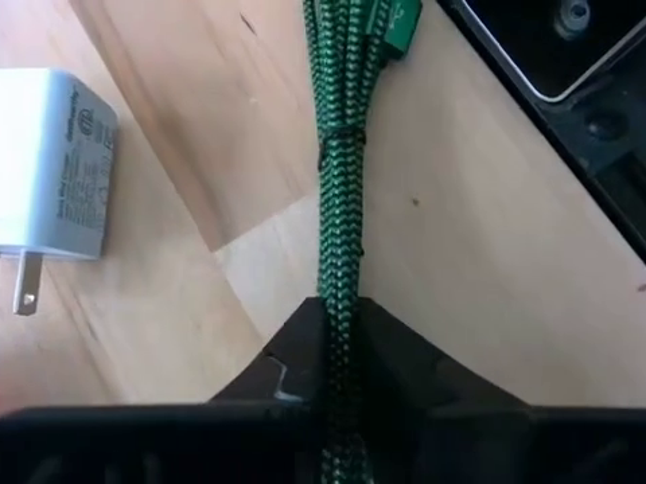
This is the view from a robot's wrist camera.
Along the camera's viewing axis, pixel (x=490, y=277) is 112 mm out.
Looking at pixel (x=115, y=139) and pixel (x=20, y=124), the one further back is pixel (x=115, y=139).
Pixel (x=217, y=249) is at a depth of 118 mm.
